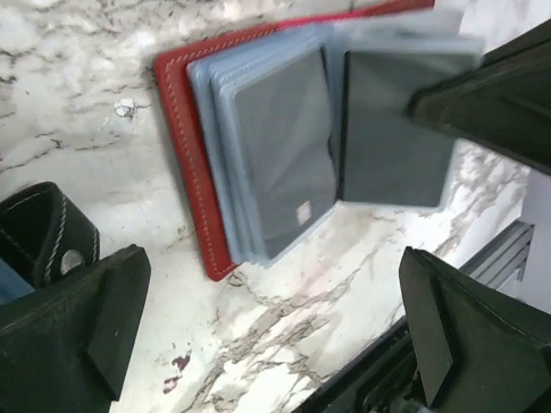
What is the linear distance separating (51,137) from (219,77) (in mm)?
58

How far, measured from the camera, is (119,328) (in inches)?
5.11

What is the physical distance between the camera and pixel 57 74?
14.0 cm

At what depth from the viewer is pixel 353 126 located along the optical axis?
0.661 ft

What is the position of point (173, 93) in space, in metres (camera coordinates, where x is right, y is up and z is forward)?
(-0.037, 0.041, 0.162)

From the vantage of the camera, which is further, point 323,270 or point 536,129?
point 323,270

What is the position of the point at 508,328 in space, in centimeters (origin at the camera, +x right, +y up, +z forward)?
(4.3, -2.3, 8.0)

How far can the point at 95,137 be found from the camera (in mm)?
154

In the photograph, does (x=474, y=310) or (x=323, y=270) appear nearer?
(x=474, y=310)

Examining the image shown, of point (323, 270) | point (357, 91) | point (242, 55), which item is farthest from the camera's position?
point (323, 270)

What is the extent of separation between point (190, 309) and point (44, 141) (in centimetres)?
10.0

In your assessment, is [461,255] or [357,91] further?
[461,255]

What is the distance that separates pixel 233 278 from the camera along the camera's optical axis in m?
0.222

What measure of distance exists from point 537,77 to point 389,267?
198 millimetres

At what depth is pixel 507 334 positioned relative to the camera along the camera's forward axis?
3.10 inches

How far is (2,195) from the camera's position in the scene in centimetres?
13.9

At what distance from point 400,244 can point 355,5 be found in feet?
0.613

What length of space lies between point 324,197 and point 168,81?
0.320 feet

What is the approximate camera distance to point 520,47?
17.5 centimetres

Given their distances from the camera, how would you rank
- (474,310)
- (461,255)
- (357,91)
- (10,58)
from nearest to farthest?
(474,310), (10,58), (357,91), (461,255)

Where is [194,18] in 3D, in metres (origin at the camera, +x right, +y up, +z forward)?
(-0.030, 0.070, 0.167)

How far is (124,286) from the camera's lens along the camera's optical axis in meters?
0.132

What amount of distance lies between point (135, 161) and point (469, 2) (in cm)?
27.6
